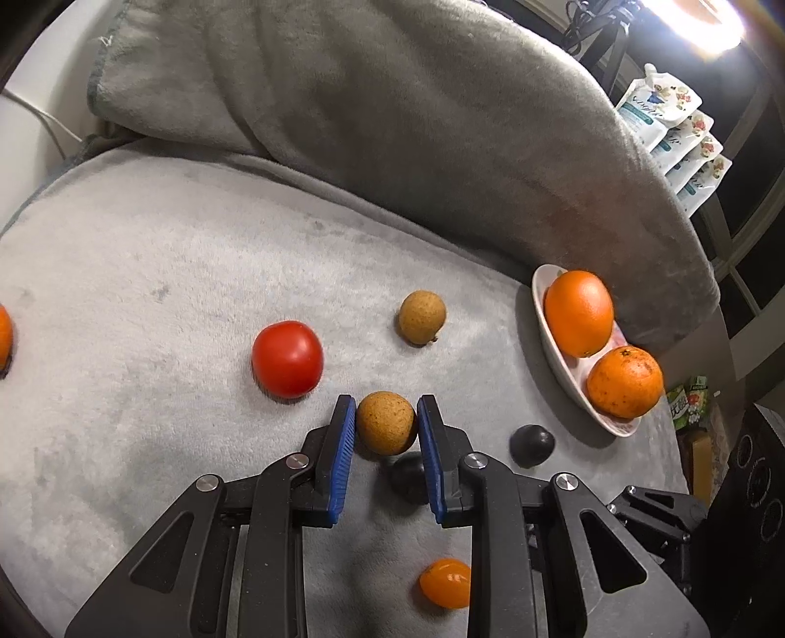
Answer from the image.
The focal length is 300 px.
Measured in 3D, the distance from the red tomato located at <287, 358> to the dark plum located at <410, 474> is 3 in.
From the small orange fruit located at <446, 583> to the brown longan located at <385, 428> it is 3 in.
The camera is separated from the grey blanket located at <146, 255> by 5 in.
